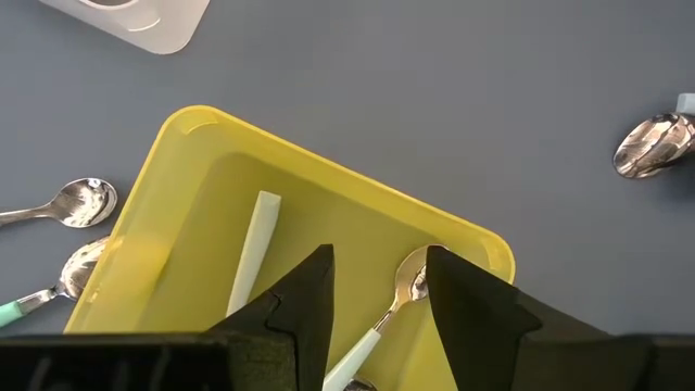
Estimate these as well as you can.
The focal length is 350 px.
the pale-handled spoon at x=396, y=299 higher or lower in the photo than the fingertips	lower
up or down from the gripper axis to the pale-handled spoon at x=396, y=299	down
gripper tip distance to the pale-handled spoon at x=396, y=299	0.133 metres
